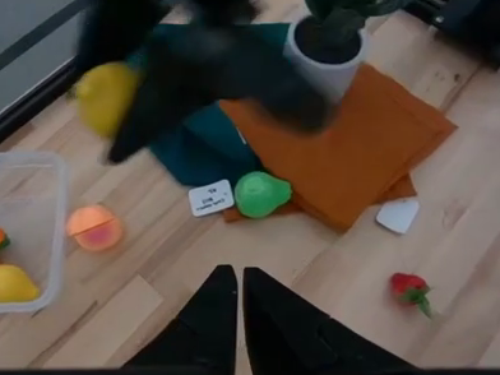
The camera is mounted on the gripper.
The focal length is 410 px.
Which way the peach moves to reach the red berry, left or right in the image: right.
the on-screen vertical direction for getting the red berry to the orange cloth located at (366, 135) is up
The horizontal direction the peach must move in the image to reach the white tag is right.
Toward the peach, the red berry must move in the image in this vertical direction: up.
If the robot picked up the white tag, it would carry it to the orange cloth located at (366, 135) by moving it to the right in the frame.
